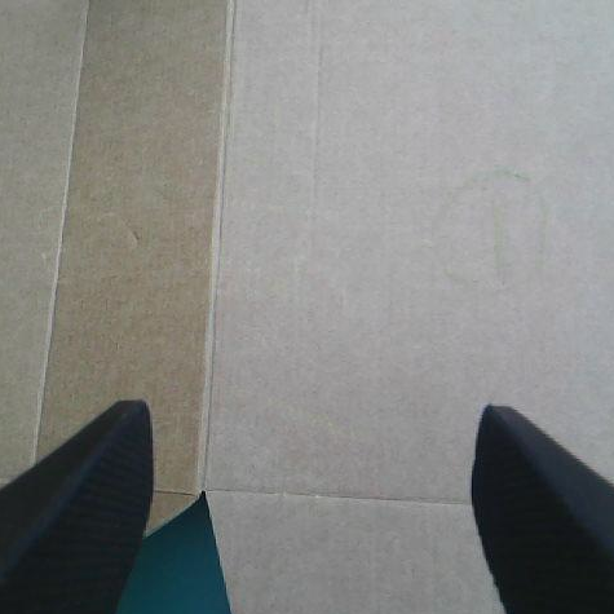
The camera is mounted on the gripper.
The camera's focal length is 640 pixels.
How far left/right must the TCP travel to sit in line with the teal-green cover at [176, 581] in centimeters?
5.9 cm to the left
How much more forward travel do the fingers need to be level with the teal-green cover at [176, 581] in centimeters?
11.5 cm
